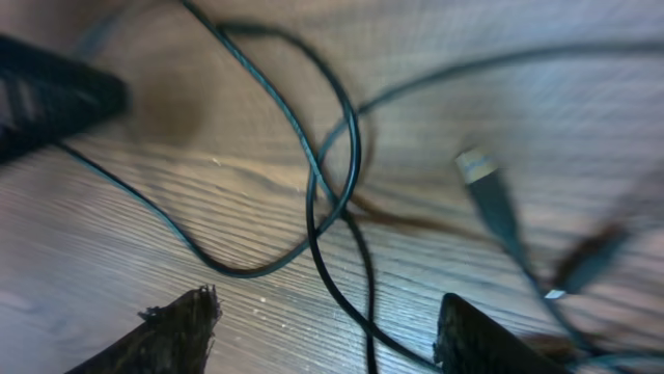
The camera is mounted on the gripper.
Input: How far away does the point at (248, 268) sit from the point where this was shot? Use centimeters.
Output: 20.6
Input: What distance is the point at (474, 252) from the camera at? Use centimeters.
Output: 15.4
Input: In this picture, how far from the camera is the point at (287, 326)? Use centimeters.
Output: 20.3
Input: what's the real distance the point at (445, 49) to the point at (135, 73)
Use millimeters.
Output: 185
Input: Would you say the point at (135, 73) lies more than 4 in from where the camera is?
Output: yes
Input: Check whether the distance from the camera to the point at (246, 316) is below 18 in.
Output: yes
